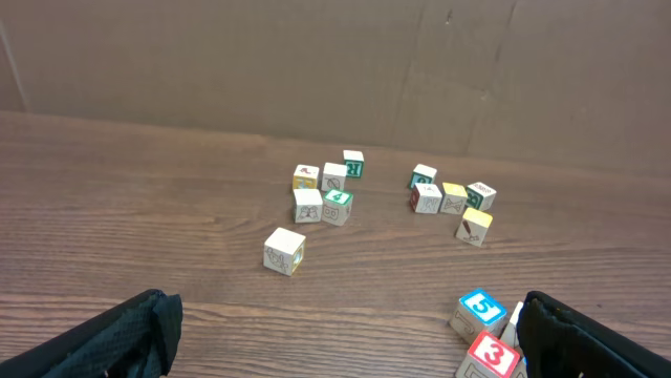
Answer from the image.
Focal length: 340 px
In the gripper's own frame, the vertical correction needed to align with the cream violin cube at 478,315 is 5.6 inches down.
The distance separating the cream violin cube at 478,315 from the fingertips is 9.0 inches.
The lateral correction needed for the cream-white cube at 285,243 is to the left.
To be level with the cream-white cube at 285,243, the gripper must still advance 7.7 inches.
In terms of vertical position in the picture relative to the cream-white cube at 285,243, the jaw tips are further down.
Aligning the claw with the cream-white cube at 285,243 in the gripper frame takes 1.9 inches left and 4.5 inches down.
